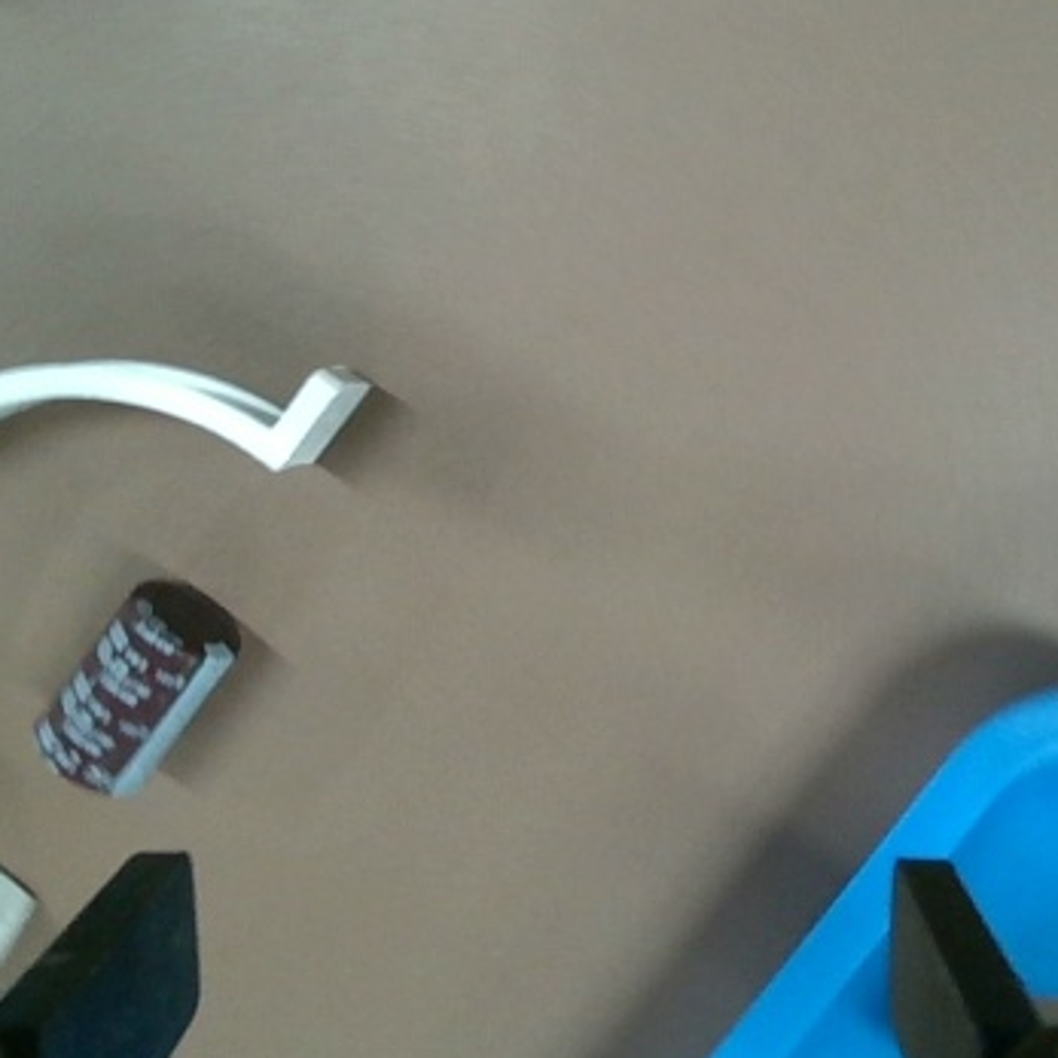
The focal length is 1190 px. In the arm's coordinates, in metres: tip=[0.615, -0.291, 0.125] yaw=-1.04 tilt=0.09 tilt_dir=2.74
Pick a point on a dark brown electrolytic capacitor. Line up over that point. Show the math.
Dark brown electrolytic capacitor: pixel (138, 690)
Spot straight below the gripper: (615, 646)
Gap right in the picture ≈ -0.110 m
Gap up in the picture ≈ -0.004 m
Picture right, in the arm's axes = (cos(yaw), sin(yaw)) = (cos(-1.04), sin(-1.04)) = (0.506, -0.862)
Picture up, in the arm's axes = (-sin(yaw), cos(yaw)) = (0.862, 0.506)
Move = gap right × picture right + gap up × picture up = -0.110 × (0.506, -0.862) + (-0.004) × (0.862, 0.506) = (-0.059, 0.093) m
Goal = tip + move = (0.615, -0.291) + (-0.059, 0.093) = (0.556, -0.198) m
Length of the move = √((-0.059)² + 0.093²) = 0.110 m
Already lined up (within 0.02 m)? 0.110 ≥ 0.02, so no
